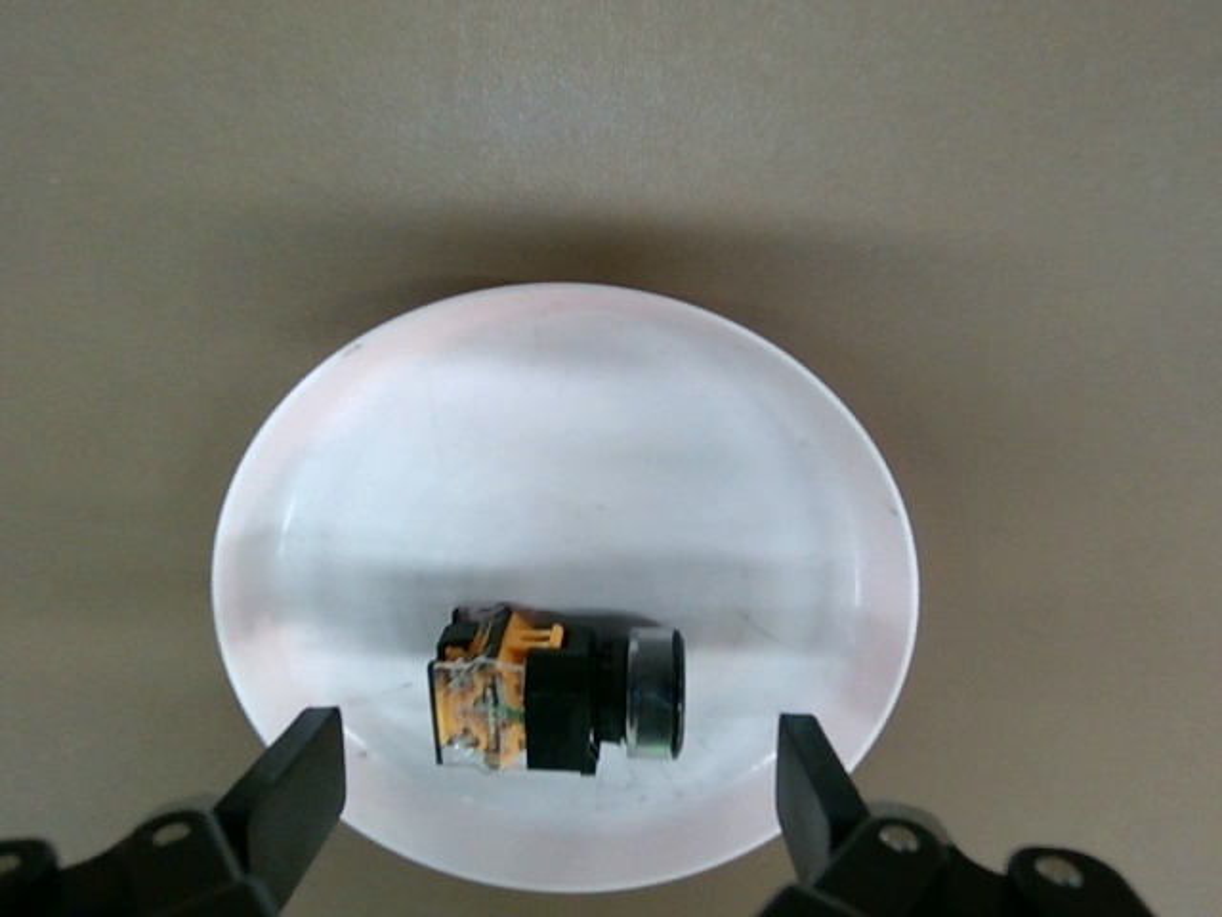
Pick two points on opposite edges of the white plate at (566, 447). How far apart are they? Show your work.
Actual size ≈ 18.1 cm
Edge pixels: (214, 588), (915, 588)
Apparent size = 915 - 214 = 701 px
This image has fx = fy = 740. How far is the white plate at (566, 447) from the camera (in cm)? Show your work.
Distance from the camera = focal length × actual size / apparent size = 740 × 18.1 / 701 = 19.1 cm
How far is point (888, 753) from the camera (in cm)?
23.3
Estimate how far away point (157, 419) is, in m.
0.20
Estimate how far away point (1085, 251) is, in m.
0.18
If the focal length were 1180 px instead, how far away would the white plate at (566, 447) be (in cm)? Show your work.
Distance from the camera = focal length × actual size / apparent size = 1180 × 18.1 / 701 = 30.5 cm
